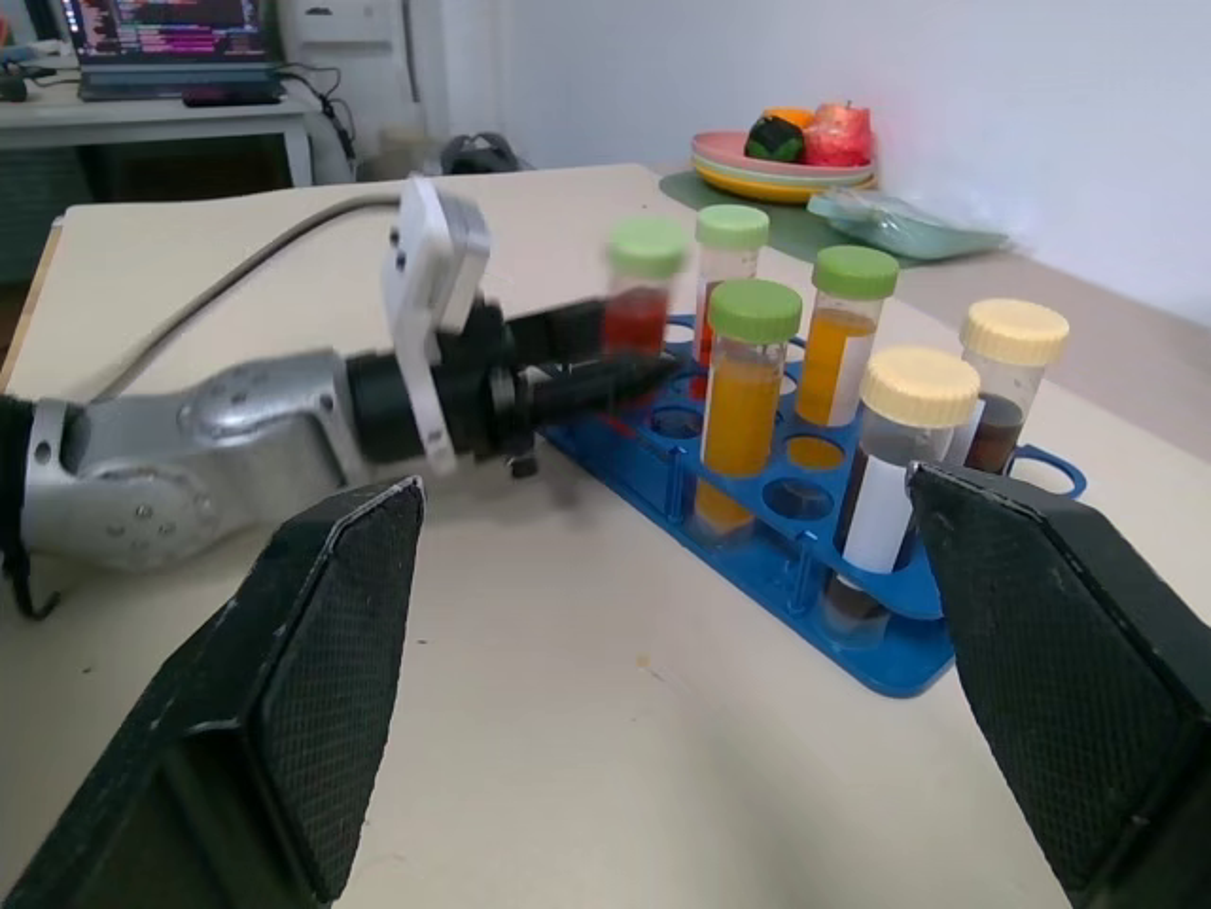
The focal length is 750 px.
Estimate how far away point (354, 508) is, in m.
0.082
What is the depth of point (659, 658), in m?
0.283
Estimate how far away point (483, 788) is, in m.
0.235
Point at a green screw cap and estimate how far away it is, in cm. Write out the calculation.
Location: (754, 311)
Endpoints: (710, 311), (801, 311)
Size in pixels = 801 − 710 = 91 px
True size ≈ 3.3 cm
Distance from the camera = focal length × true size / size in pixels = 750 × 3.3 / 91 = 27.2 cm
